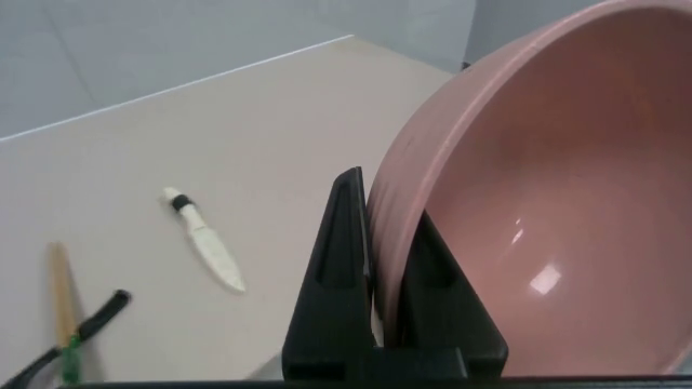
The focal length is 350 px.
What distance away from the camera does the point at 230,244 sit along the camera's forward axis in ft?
1.36

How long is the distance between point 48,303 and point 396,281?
1.402 ft

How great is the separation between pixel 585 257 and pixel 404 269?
4.72 inches

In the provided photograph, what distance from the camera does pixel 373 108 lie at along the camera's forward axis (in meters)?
0.69

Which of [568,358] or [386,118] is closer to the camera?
[568,358]

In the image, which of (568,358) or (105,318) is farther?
(105,318)

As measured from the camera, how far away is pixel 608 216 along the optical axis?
0.15 meters

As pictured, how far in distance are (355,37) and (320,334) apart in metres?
1.01

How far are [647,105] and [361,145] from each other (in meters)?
0.48

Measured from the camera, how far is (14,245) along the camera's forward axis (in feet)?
1.36

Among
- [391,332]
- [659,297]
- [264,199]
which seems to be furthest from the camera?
[264,199]

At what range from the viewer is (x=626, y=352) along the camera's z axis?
0.14 m

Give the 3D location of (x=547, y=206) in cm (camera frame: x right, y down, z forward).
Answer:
(9.1, 0.3, 15.7)

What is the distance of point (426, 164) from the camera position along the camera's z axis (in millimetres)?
75

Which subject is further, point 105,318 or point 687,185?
point 105,318

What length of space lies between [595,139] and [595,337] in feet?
0.27

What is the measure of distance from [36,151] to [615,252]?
755mm

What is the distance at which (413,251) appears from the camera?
3.26 inches

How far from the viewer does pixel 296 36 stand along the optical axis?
0.85 metres

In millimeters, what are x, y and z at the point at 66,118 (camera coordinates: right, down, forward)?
(-506, -147, 633)

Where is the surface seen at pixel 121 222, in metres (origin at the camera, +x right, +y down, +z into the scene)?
(-0.284, 0.029, 0.445)

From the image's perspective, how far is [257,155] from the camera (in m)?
0.56

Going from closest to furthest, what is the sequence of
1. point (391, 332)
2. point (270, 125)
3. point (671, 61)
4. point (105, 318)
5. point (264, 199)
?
point (391, 332) < point (671, 61) < point (105, 318) < point (264, 199) < point (270, 125)
